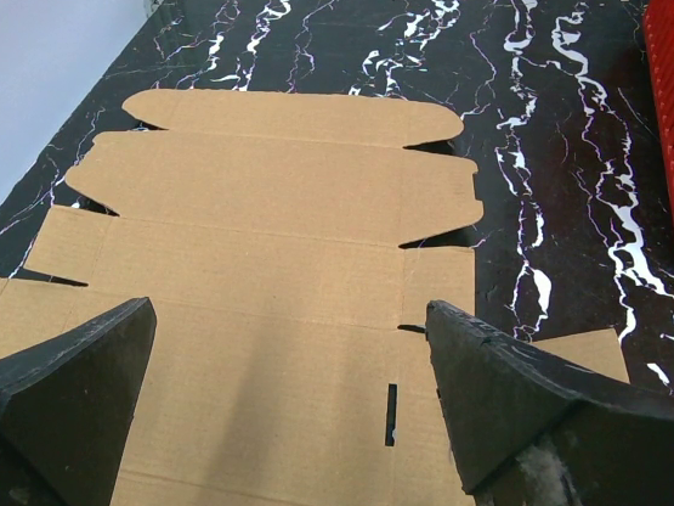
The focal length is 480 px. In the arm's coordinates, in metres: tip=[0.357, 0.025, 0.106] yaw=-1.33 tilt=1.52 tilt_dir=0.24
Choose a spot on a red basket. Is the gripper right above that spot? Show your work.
Red basket: pixel (661, 18)
Spot straight below the gripper: (298, 414)
Gap right in the picture ≈ 0.266 m
Gap up in the picture ≈ 0.266 m
Picture right, in the arm's axes = (cos(yaw), sin(yaw)) = (cos(-1.33), sin(-1.33)) = (0.238, -0.971)
Picture up, in the arm's axes = (-sin(yaw), cos(yaw)) = (0.971, 0.238)
Move = gap right · picture right + gap up · picture up = 0.266 · (0.238, -0.971) + 0.266 · (0.971, 0.238) = (0.322, -0.195) m
New position = tip + move = (0.357, 0.025) + (0.322, -0.195) = (0.679, -0.170) m
Distance to move = √(0.322² + (-0.195)²) = 0.376 m
Lined up (within 0.02 m)? 0.376 ≥ 0.02, so no
